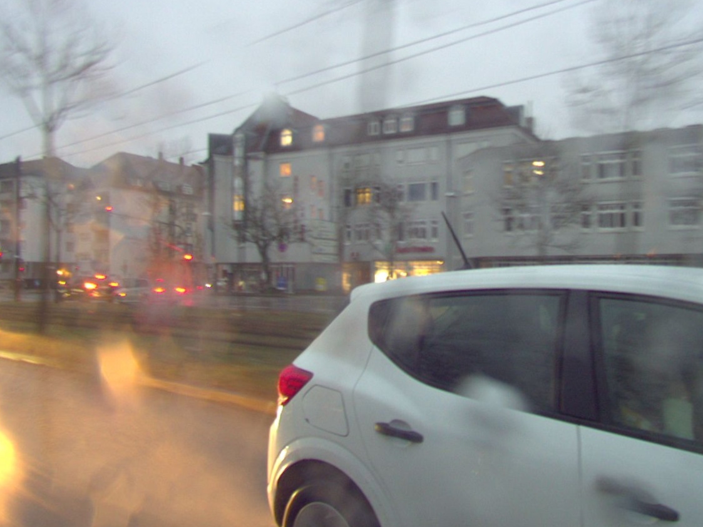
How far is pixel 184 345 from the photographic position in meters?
12.7

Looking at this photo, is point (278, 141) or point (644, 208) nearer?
point (644, 208)

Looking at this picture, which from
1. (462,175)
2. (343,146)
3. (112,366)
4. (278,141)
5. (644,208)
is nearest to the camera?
(112,366)

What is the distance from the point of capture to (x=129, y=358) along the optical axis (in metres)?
9.81

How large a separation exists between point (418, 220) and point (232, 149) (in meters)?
21.6

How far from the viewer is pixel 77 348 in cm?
1164

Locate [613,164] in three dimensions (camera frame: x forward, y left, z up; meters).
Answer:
(41.24, -17.70, 6.48)

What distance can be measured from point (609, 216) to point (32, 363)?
3825 centimetres

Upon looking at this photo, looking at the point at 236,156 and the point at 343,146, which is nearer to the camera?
the point at 343,146

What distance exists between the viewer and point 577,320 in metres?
2.07

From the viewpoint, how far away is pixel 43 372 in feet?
34.5

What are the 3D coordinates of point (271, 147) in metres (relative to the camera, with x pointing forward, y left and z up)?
(64.71, 8.02, 11.59)

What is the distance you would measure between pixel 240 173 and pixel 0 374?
57.0 m

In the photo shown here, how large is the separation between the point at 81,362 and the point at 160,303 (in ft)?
73.1

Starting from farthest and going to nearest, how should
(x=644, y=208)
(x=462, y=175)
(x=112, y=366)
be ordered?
1. (x=462, y=175)
2. (x=644, y=208)
3. (x=112, y=366)

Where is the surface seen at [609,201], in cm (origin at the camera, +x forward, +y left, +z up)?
(4113, -1741, 403)

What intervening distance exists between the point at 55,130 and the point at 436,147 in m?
43.0

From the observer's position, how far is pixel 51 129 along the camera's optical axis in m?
13.6

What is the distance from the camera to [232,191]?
63910mm

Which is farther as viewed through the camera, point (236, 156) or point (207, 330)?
point (236, 156)

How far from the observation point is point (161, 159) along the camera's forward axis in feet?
91.8

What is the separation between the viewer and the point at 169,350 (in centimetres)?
1132

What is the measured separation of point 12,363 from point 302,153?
51.7m
